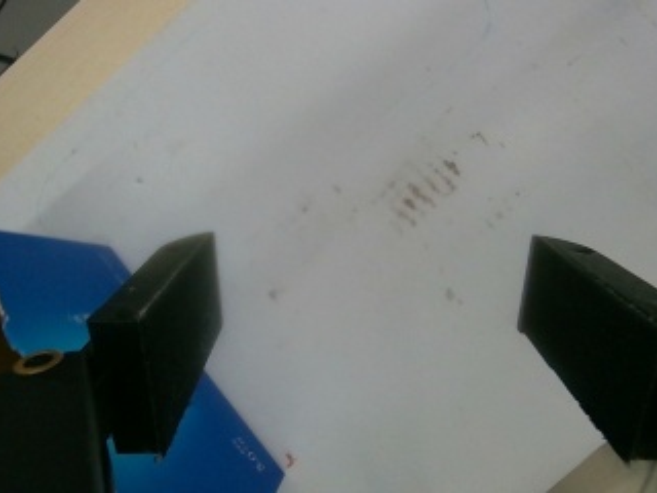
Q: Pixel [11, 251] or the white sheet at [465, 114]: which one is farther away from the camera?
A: The more distant is the white sheet at [465, 114].
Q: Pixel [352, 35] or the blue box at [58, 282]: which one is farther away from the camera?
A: The more distant is pixel [352, 35].
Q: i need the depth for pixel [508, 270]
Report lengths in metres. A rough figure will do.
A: The camera is 0.35 m from pixel [508, 270].
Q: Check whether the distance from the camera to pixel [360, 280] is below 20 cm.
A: No.
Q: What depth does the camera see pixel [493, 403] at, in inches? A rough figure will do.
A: I'd estimate 14 in.
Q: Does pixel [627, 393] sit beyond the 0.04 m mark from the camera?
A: Yes.
